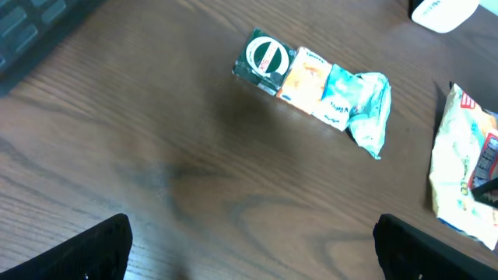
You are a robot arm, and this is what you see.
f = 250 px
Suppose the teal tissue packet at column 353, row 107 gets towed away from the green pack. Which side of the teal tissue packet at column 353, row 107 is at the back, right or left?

left

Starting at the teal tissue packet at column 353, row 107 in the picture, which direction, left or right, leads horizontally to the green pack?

left

